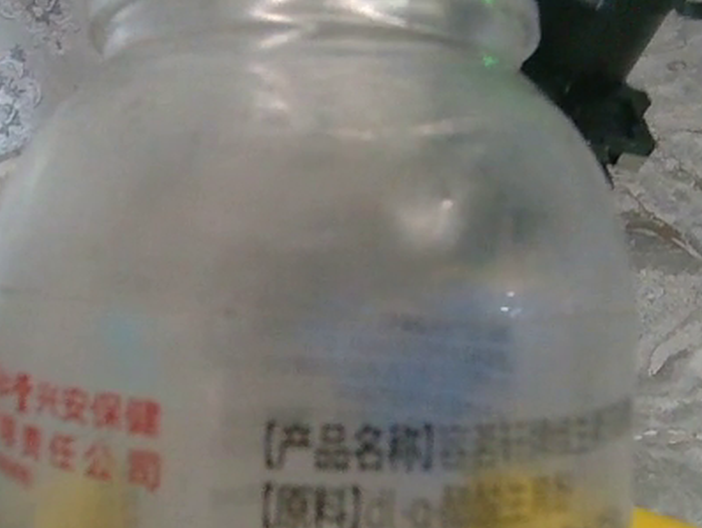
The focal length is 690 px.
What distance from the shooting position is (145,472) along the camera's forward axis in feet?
0.15

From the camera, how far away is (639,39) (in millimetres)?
220

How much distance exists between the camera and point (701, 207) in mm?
374

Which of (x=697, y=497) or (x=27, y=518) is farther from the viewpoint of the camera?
(x=697, y=497)

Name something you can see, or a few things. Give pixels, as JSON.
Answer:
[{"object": "clear bottle", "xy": [309, 267]}]

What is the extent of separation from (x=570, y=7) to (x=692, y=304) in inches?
6.82

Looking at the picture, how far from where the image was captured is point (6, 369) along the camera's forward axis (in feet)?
0.17

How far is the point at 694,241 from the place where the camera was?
356mm

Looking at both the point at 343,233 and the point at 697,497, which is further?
the point at 697,497

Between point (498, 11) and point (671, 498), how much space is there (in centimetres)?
24.3

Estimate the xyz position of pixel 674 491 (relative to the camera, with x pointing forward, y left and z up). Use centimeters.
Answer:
(26.0, -11.5, -8.1)

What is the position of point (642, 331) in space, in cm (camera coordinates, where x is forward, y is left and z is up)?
(31.6, -12.7, -2.9)

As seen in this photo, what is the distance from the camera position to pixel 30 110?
0.49m

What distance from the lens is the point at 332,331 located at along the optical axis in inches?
1.82

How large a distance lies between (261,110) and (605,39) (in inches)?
7.57

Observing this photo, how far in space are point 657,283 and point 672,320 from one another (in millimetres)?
24

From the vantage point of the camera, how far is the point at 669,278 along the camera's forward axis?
339 mm

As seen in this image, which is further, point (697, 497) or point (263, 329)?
point (697, 497)
